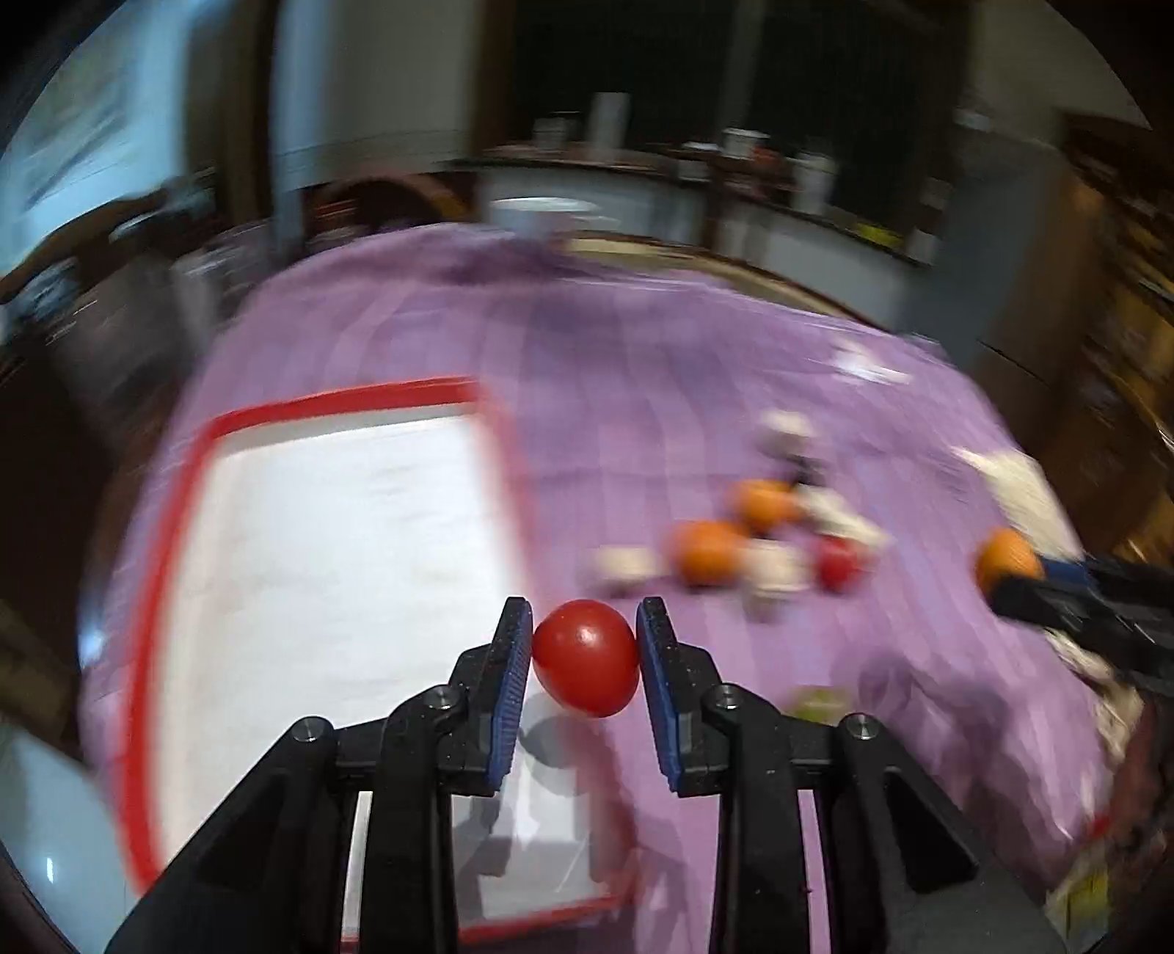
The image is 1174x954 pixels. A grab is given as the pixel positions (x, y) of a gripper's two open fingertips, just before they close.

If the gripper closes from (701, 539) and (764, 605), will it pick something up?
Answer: No

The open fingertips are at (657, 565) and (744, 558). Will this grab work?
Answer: No

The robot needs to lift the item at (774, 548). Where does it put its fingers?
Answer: [[667, 534], [798, 600]]

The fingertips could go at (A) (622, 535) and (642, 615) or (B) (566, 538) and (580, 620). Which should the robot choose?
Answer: A

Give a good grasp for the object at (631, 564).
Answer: [[610, 625], [634, 535]]

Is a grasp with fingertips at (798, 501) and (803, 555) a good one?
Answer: No

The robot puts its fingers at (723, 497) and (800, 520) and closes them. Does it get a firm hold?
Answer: Yes

